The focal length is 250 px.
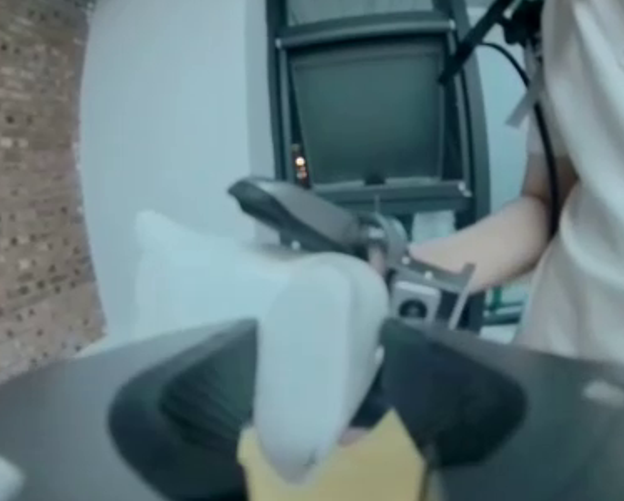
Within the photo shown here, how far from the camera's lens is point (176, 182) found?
3.275 feet

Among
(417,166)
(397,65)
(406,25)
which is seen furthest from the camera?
(417,166)

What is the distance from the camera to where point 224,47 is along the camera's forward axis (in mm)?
785

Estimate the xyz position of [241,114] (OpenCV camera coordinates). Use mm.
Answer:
(-281, -516, 857)

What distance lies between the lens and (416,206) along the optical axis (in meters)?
1.062

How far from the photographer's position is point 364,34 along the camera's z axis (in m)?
0.894

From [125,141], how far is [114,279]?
78.8cm

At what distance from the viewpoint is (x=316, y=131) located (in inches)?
51.74

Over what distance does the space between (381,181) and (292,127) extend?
61.6 centimetres

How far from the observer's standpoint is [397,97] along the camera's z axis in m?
1.124

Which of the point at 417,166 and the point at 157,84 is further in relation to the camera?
the point at 417,166

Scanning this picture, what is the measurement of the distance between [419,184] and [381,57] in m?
0.690

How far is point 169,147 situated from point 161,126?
4.61 inches

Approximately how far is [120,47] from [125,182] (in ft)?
2.474

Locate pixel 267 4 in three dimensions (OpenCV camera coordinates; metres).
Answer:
(-0.243, -1.246, 0.900)

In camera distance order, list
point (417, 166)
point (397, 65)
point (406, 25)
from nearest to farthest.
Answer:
1. point (406, 25)
2. point (397, 65)
3. point (417, 166)

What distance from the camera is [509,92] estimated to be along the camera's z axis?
3.301 feet

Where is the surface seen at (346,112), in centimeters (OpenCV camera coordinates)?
(18.8, -74.4, 122.2)

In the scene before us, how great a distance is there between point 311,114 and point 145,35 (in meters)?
0.985

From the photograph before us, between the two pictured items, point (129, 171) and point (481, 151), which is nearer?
point (481, 151)

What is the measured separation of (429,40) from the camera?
35.19 inches

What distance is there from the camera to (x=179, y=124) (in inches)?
36.19

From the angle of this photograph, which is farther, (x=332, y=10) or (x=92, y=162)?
(x=332, y=10)
